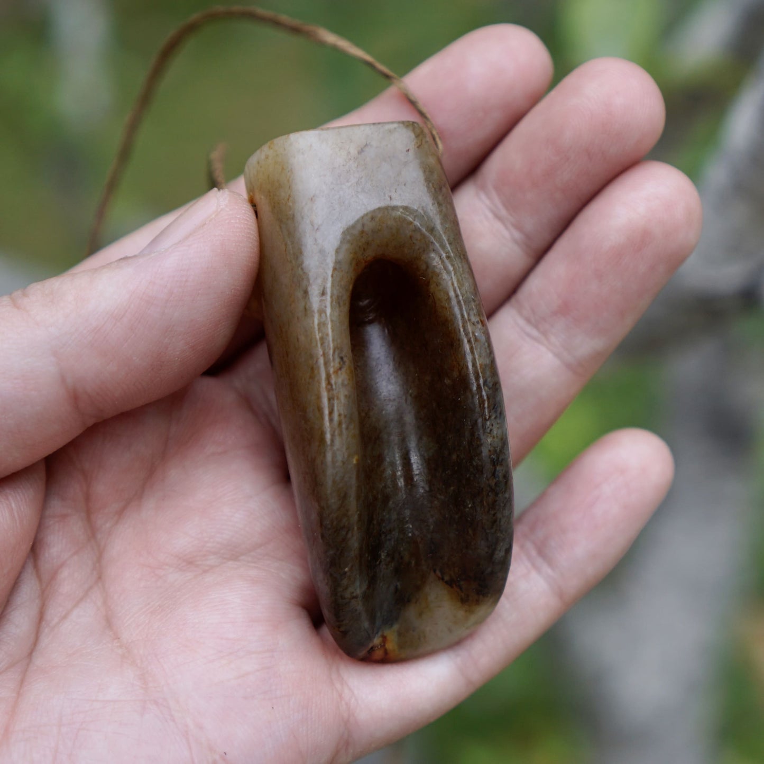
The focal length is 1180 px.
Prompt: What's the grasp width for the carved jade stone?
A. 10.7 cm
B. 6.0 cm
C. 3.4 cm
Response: C

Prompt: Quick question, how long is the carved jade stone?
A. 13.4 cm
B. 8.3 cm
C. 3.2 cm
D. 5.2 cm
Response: B

